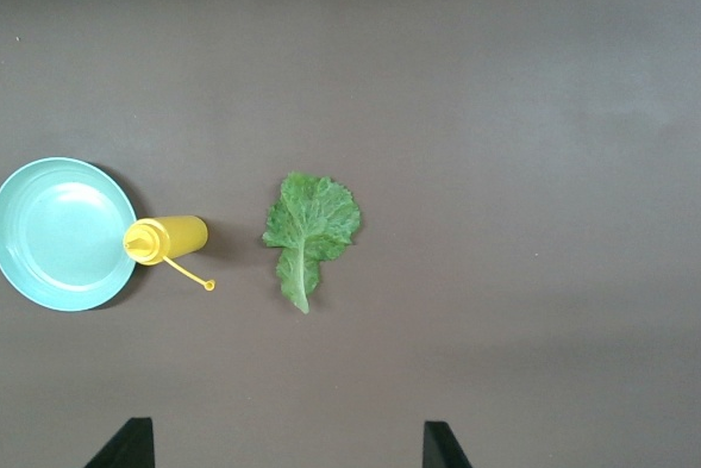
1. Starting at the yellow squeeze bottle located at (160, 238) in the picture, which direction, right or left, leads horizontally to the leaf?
Right.
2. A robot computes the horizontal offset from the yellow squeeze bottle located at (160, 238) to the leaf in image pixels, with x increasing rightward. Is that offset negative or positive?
Positive.
